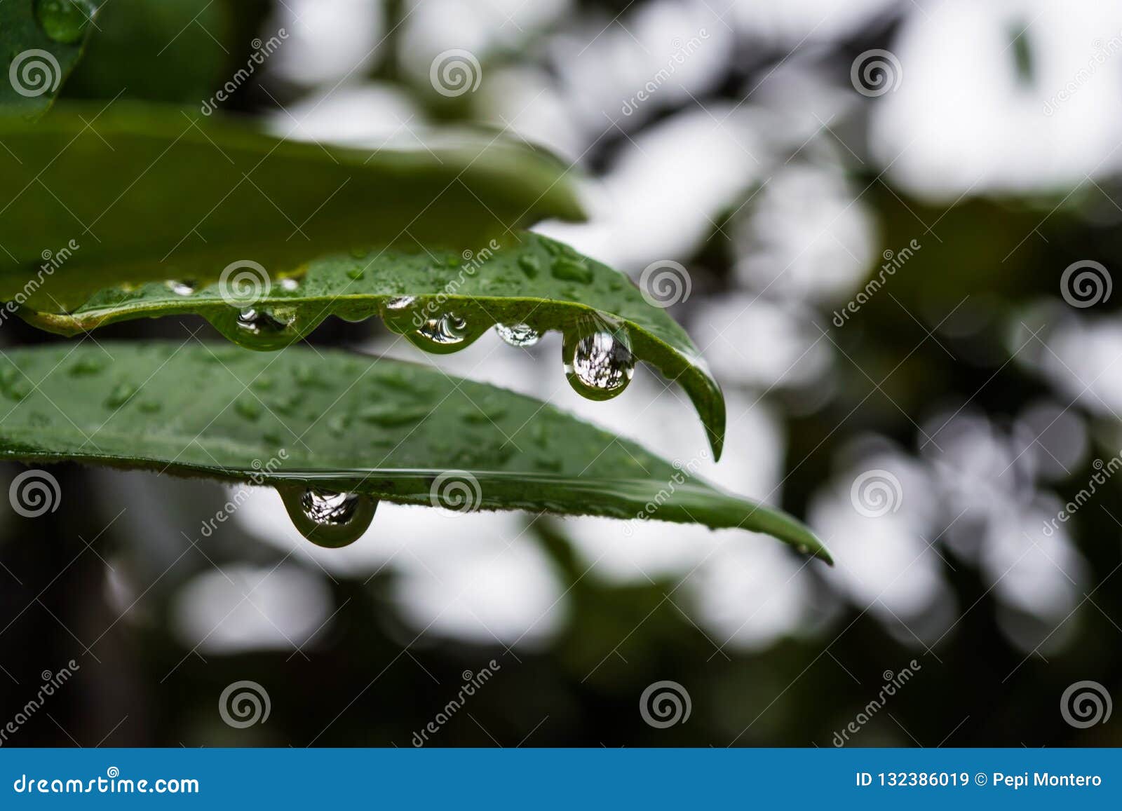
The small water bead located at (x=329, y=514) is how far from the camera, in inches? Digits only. 3.4
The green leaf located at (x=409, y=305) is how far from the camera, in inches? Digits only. 2.9
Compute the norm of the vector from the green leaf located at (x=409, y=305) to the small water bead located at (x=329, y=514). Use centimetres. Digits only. 1.8
